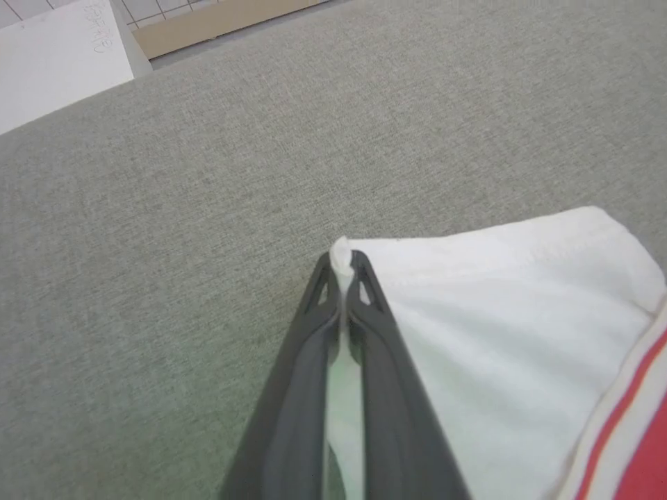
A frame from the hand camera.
Measured from the camera, point column 128, row 460 is 4.3 in away.
Going straight from point column 182, row 292 to point column 22, row 213 covers 3.4 in.
Of point column 236, row 294 and point column 385, row 344, the one nearer the lens is point column 385, row 344.
The camera sees point column 182, row 292 at a depth of 5.0 in.
